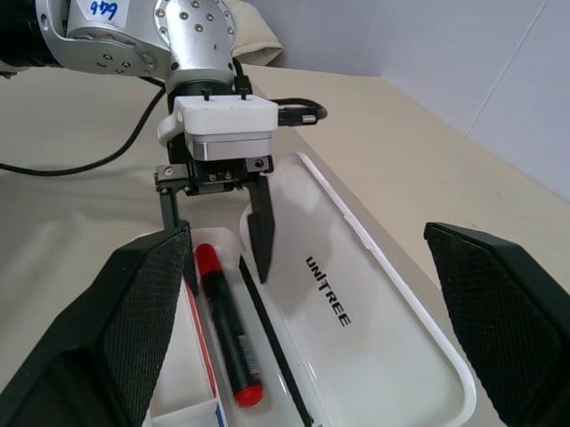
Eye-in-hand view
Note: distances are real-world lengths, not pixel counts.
[request] What's the as-the-crow-flies distance from pixel (x=328, y=192) to pixel (x=23, y=172)? Reply in plain English.
[reply] distance from pixel (x=328, y=192) to pixel (x=23, y=172) is roughly 28.0cm
[request] What's the as-the-crow-flies distance from pixel (x=400, y=369) to pixel (x=461, y=309)? Reply in plain English.
[reply] distance from pixel (x=400, y=369) to pixel (x=461, y=309) is roughly 12.3cm
[request] What's the as-the-crow-flies distance from pixel (x=98, y=72) to pixel (x=52, y=58)? Reply in plain English.
[reply] distance from pixel (x=98, y=72) to pixel (x=52, y=58) is roughly 3.0cm
[request] In this image, which is closer: pixel (x=98, y=72) or pixel (x=400, y=369)? Reply in plain English.
[reply] Checking pixel (x=98, y=72) against pixel (x=400, y=369), the one with less depth is pixel (x=400, y=369).
[request] More than 4cm between the camera and pixel (x=461, y=309)? (Y/N)
[reply] Y.
[request] How much distance separates the camera from pixel (x=23, y=172)? Reply in plain English.
[reply] The camera is separated from pixel (x=23, y=172) by 31.7cm.
[request] Tell me the distance between the camera and pixel (x=52, y=58). Reply in plain English.
[reply] The camera is separated from pixel (x=52, y=58) by 23.9cm.
